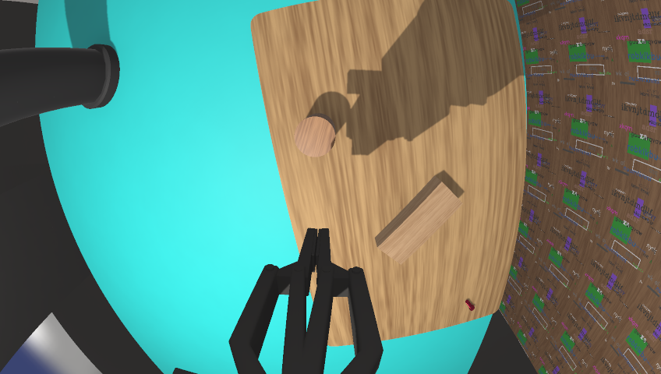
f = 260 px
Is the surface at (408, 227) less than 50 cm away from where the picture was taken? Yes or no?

yes

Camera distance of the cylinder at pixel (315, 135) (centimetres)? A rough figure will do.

22 cm

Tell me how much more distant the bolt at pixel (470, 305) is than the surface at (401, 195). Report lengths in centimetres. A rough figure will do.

5 cm

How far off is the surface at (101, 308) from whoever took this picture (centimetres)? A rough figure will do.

161 cm

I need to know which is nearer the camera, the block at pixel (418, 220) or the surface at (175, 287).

the block at pixel (418, 220)

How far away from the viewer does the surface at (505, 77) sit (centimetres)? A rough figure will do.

24 cm

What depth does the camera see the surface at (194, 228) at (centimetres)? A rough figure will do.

31 cm

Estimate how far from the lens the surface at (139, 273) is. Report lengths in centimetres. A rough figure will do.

34 cm

